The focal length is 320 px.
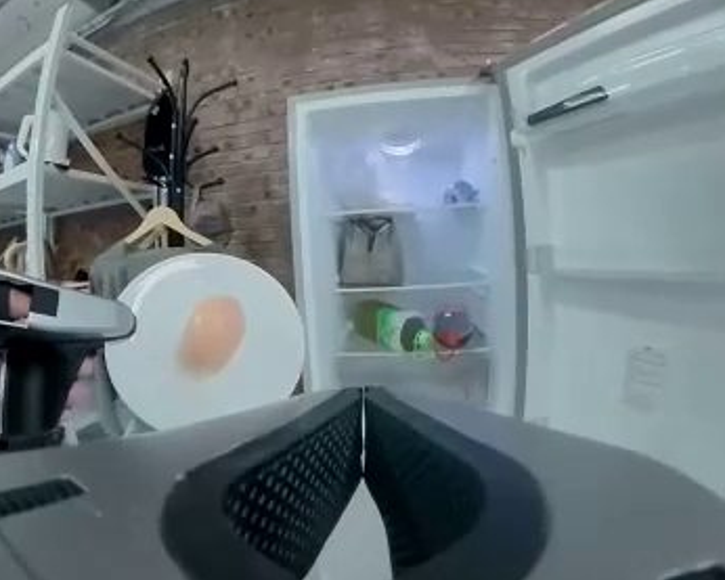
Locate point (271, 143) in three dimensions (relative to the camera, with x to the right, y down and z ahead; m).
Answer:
(-0.384, -0.604, 1.203)

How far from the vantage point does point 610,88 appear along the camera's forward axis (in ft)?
1.046

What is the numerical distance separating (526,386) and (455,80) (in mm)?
635

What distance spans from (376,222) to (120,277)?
0.733 m

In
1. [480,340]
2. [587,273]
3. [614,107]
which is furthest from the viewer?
[480,340]

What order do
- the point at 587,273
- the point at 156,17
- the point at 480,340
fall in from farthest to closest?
1. the point at 156,17
2. the point at 480,340
3. the point at 587,273

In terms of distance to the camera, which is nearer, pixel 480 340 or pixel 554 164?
pixel 554 164

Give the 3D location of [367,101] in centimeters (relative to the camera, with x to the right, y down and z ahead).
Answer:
(1.1, -40.1, 60.4)

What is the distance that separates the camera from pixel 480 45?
1012 mm

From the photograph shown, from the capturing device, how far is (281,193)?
123.1 centimetres

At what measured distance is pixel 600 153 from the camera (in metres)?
0.364

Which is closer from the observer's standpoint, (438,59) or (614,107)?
(614,107)

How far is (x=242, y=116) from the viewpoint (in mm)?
1203

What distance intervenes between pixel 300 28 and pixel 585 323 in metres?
1.512

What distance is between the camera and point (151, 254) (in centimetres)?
74.6

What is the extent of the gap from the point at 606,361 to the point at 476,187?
0.570 metres

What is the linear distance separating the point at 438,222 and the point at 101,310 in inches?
38.39

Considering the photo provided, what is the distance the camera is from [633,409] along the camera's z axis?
1.167ft

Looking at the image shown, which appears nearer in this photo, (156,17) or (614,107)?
(614,107)

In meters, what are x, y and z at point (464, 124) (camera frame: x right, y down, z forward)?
(0.271, -0.430, 0.742)

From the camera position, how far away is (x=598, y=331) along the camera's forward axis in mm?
413

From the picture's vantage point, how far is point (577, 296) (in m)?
0.446

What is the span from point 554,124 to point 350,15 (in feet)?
3.923
